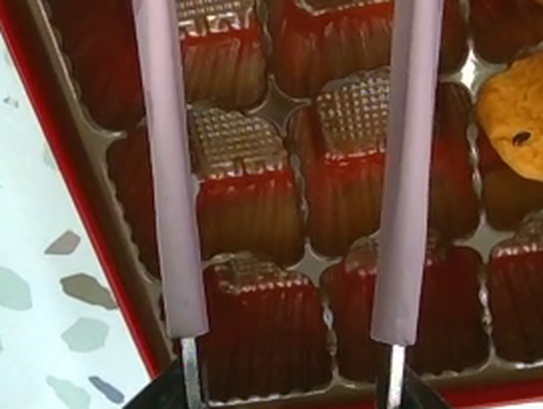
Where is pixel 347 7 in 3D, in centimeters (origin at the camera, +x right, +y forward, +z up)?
(1.9, 19.8, 4.8)

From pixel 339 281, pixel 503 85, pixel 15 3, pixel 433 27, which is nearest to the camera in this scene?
pixel 433 27

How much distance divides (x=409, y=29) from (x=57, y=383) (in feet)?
0.72

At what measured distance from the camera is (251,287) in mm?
260

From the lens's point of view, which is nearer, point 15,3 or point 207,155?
point 15,3

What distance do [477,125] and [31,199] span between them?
14.1cm

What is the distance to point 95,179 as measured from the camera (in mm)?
186

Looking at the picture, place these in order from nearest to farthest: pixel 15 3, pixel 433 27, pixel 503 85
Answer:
pixel 433 27, pixel 15 3, pixel 503 85

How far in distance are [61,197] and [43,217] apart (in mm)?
10

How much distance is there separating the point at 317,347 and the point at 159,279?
0.180 ft

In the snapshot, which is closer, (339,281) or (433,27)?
(433,27)

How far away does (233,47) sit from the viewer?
0.679 feet

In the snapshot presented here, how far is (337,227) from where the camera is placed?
204 mm

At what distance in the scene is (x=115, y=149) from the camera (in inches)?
7.25

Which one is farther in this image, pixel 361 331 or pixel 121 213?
pixel 361 331

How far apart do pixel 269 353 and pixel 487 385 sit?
6.4 centimetres

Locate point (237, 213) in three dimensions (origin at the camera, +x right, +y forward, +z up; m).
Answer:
(-0.009, 0.223, -0.003)

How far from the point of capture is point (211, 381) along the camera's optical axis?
0.23 meters

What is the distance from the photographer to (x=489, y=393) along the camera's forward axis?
8.20 inches

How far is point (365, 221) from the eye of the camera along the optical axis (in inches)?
8.12

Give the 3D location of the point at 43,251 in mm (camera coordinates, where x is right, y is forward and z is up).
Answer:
(-75, 262, -16)

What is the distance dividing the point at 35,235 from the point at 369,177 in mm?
111

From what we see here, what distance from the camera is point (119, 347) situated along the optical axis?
281 mm
